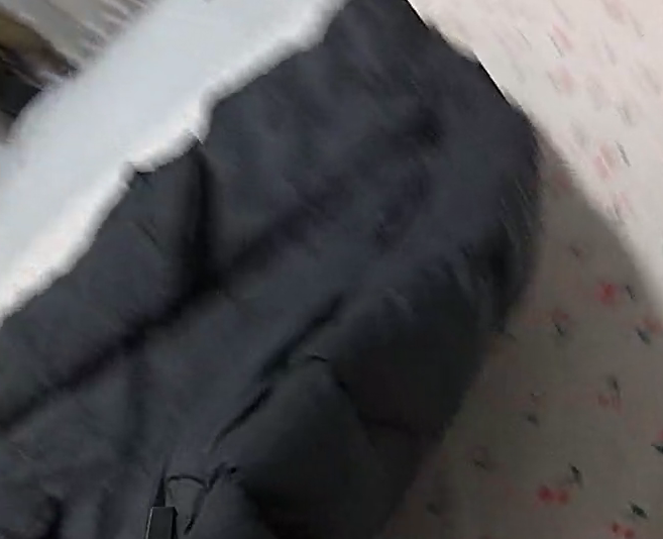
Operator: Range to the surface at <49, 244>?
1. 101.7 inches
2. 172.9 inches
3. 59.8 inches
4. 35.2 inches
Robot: 4.
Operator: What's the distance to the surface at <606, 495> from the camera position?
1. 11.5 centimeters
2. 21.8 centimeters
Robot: 2.
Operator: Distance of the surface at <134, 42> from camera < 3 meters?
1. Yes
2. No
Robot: 1.
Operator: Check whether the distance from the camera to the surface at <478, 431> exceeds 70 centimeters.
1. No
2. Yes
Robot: 1.
